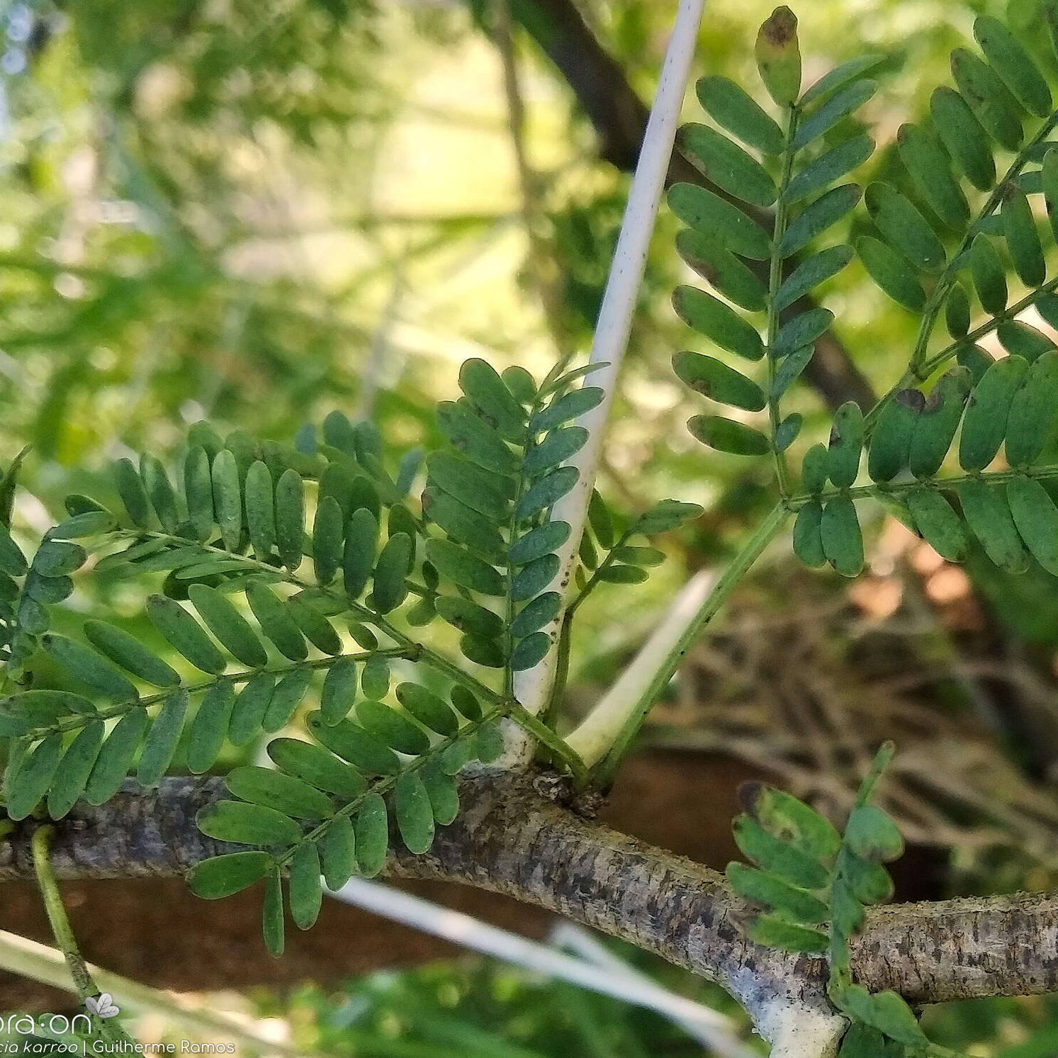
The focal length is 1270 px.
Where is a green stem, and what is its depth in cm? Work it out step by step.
Pixel: (232, 677)
Endpoints: (20, 736), (479, 681)
Size in the image = √((479 - 20)² + (736 - 681)²) = 462 px
Real size ≈ 3.7 cm
Depth = focal length × real size / size in the image = 1270 × 3.7 / 462 = 10.2 cm
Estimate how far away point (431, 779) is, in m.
0.101
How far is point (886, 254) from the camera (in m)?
0.103
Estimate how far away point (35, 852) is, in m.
0.109
